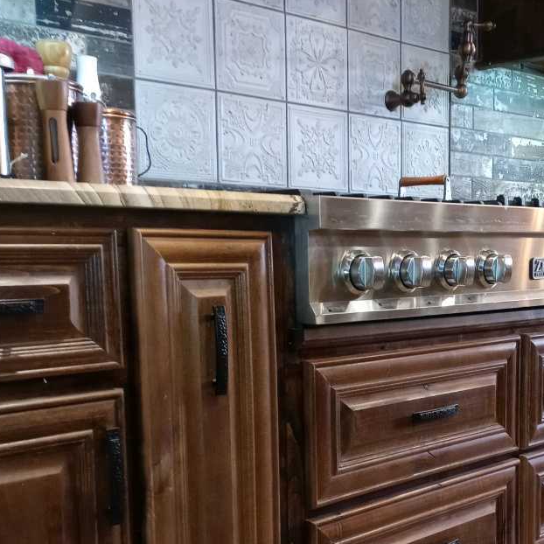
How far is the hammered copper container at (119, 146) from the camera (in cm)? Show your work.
Edge pixels: (118, 108), (120, 185)
Actual size ≈ 11.0 cm
Size in the image = √((120 − 118)² + (185 − 108)²) = 77 px
Focal length ≈ 840 px
Depth = focal length × actual size / size in the image = 840 × 11.0 / 77 = 120.0 cm
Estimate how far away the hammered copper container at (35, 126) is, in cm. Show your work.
Edge pixels: (41, 75), (41, 180)
Actual size ≈ 13.4 cm
Size in the image = 180 − 75 = 105 px
Depth = focal length × actual size / size in the image = 840 × 13.4 / 105 = 107.2 cm
